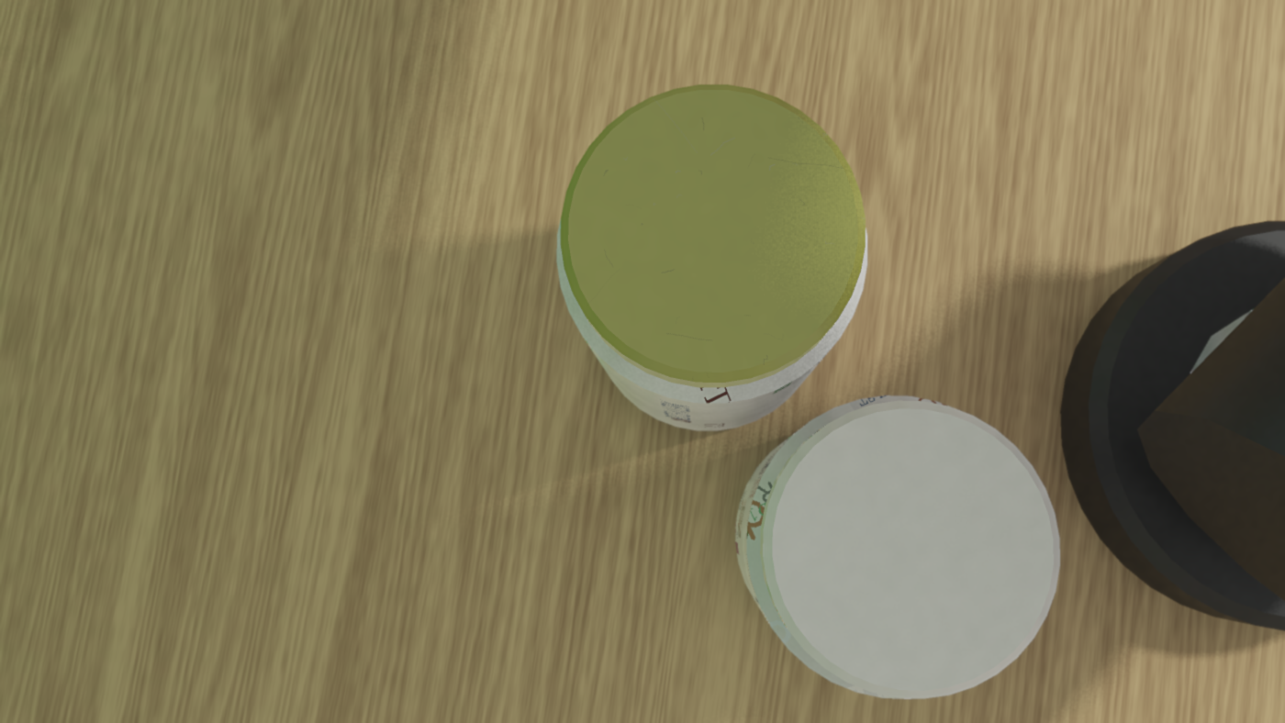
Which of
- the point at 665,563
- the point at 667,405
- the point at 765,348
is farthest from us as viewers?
the point at 665,563

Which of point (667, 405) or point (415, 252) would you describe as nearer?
point (667, 405)

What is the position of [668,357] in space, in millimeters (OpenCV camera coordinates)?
(6, -1, 257)

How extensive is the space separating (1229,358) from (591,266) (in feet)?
0.474

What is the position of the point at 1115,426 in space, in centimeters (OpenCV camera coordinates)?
(13.5, 1.8, 33.8)

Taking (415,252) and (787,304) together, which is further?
(415,252)

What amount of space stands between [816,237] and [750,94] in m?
0.035

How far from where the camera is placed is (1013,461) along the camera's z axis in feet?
0.867

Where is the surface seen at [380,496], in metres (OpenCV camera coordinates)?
(-0.084, 0.043, 0.381)

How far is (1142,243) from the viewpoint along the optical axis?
38.0 cm

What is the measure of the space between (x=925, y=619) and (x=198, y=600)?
236 millimetres

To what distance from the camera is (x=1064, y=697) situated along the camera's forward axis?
36.4 centimetres

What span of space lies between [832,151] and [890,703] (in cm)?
18.7

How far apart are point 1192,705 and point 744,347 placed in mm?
209

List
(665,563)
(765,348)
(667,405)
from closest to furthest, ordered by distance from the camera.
1. (765,348)
2. (667,405)
3. (665,563)

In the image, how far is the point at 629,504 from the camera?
0.377 meters

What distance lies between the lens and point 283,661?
1.233ft

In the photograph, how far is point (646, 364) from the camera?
258mm

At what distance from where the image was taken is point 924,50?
1.282ft

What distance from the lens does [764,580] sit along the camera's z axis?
0.280 m

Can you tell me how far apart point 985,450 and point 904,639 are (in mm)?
46

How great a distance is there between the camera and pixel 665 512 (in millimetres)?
376

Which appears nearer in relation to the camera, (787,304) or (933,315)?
(787,304)
